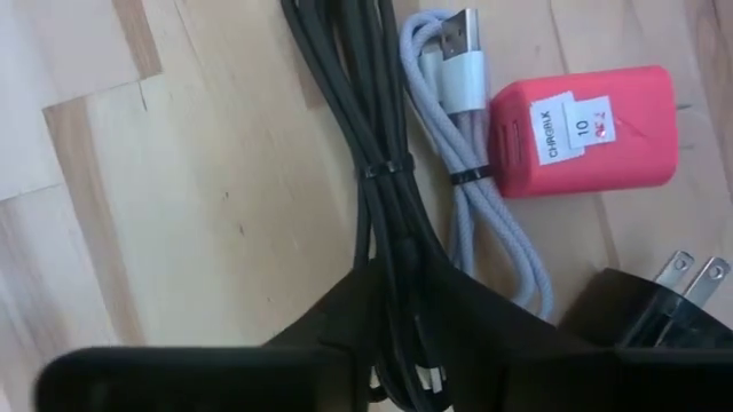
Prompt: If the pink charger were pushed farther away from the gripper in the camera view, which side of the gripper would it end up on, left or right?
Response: Right.

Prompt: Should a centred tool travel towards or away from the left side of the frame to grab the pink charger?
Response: Away from.

